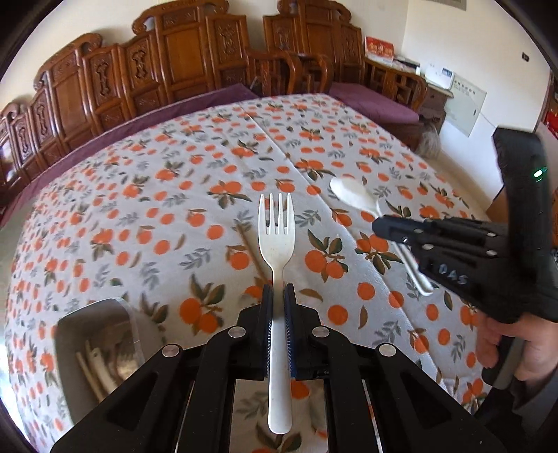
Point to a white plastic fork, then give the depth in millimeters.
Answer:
[276,240], 154 millimeters

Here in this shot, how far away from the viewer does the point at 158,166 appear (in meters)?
0.331

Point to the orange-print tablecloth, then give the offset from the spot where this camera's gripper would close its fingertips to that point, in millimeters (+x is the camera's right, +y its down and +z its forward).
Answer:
(174,194), offset (-153, -97, 156)

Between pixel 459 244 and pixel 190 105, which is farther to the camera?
pixel 190 105

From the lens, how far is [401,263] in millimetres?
226

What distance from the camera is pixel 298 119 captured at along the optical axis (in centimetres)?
43.5

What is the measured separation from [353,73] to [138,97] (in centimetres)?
132.7

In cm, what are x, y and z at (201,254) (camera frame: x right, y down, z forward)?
(-8.6, 2.0, 22.9)

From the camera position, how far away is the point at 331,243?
9.50 inches

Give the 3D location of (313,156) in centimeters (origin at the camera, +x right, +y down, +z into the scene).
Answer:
(5.8, -13.7, 34.3)

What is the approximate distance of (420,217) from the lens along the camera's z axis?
0.271 metres

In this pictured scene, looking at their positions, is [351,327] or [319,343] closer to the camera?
[319,343]

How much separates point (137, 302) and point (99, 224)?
17.1 centimetres

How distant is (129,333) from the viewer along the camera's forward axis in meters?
0.167

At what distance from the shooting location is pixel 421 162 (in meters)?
0.366

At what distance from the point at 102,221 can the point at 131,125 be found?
0.817m

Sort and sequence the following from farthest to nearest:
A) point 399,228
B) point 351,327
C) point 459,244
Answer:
point 351,327, point 399,228, point 459,244

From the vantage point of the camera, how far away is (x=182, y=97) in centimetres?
86.9

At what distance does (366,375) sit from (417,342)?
171mm

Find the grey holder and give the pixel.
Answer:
(94,344)
